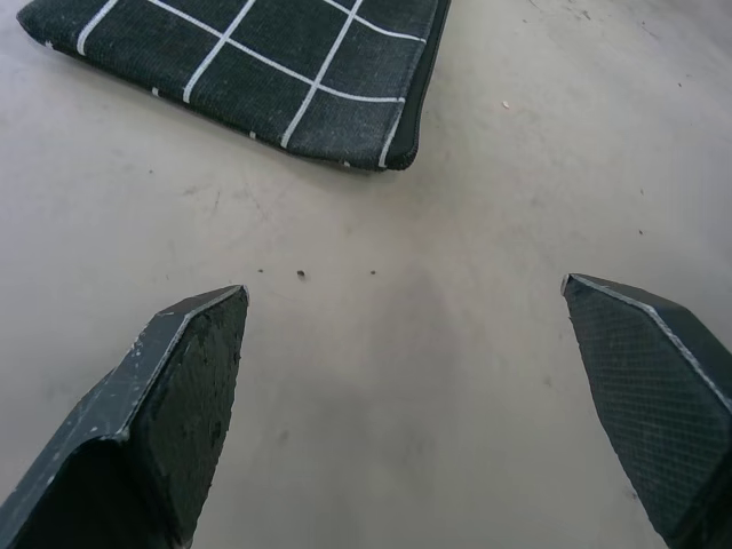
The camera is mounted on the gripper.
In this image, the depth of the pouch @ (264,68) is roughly 14.6 cm.
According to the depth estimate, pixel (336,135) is 14.5 cm from the camera.
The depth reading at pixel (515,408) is 12.9 cm.
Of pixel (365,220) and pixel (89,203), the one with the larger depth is pixel (365,220).
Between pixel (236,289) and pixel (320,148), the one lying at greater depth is pixel (320,148).
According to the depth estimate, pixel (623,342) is 7.7 cm from the camera.
